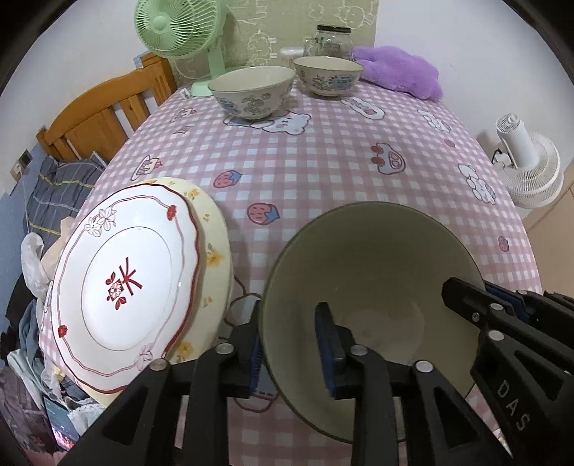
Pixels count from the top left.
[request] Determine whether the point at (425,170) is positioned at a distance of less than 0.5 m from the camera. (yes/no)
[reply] Yes
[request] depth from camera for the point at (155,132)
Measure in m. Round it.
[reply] 0.31
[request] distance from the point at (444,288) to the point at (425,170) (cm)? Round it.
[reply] 19
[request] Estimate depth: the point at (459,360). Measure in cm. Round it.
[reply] 9
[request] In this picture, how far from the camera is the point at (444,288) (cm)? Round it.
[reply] 11
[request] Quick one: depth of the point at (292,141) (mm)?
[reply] 260
